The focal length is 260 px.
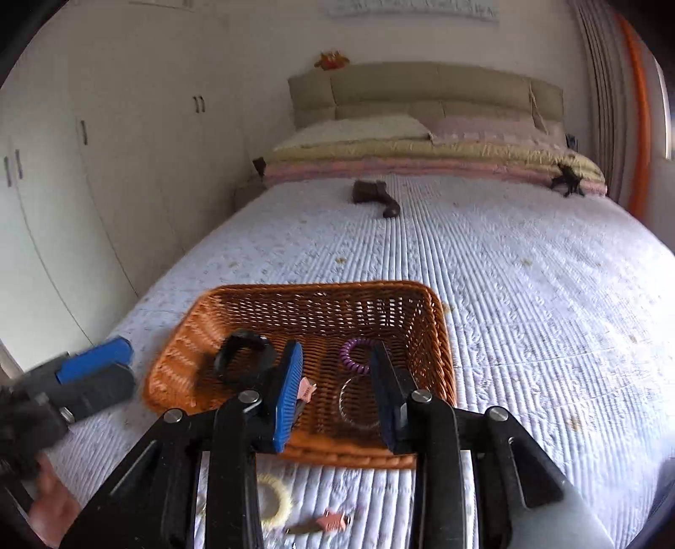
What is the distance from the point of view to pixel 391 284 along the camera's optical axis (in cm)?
27.5

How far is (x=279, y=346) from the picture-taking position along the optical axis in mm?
292

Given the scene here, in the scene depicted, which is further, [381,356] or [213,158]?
[213,158]

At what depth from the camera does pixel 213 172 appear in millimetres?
1480

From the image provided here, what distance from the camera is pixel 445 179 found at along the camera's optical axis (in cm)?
88.7

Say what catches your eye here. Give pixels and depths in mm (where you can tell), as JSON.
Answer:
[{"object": "cream tie", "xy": [274, 503]}, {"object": "bedspread", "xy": [527, 296], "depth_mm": 315}]

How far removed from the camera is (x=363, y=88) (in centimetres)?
125.5

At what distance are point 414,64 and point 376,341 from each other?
165.7 cm

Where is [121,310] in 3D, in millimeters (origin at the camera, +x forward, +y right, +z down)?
(897, -1006, 138)

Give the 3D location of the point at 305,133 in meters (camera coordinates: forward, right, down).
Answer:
(1.105, -0.149, -0.710)

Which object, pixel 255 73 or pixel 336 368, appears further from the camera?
pixel 255 73

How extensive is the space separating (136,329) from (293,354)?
17.39 inches

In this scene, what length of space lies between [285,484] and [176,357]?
18.0cm

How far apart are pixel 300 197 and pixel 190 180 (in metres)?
0.934

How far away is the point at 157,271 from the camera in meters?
1.122

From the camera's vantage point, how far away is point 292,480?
0.175 metres

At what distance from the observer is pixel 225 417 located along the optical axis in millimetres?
67

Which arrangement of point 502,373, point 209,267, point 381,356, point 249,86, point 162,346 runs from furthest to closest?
point 249,86
point 209,267
point 162,346
point 502,373
point 381,356
